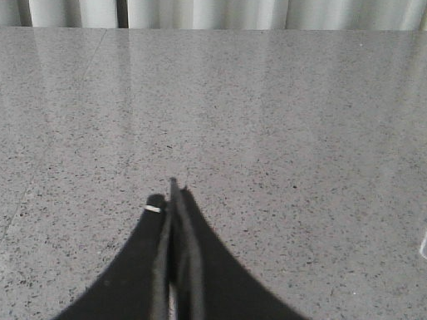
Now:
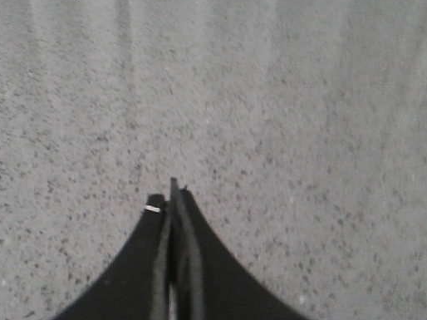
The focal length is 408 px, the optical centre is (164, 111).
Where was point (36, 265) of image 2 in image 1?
out of view
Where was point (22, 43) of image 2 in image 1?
[39, 135]
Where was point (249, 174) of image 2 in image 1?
hidden
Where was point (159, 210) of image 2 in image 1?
on the gripper
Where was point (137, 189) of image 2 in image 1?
hidden
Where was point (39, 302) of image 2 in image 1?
out of view
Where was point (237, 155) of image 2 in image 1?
hidden
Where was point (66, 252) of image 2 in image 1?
out of view
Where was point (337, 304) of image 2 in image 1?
out of view
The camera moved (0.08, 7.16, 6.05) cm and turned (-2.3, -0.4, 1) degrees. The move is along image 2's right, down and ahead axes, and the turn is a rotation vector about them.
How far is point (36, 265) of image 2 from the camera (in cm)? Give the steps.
Same point in image 1: out of view, so can't triangulate
Estimated depth: about 17.4 cm
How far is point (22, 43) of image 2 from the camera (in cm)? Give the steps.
Same point in image 1: (39, 135)
Lens distortion: small
With the camera's turn undone = (39, 135) rotated by (2.3, 0.4, -1) degrees = (43, 121)
Shift in y = 121 - 43 = 78 px
Pixels from centre = 121 - 111 = 10 px
Depth = (focal length * move down - pixels from centre * move ahead) / shift = (408 * 7.16 - 10 * 6.05) / 78 = (2921.28 - 60.5) / 78 = 2860.78 / 78 = 36.7 cm
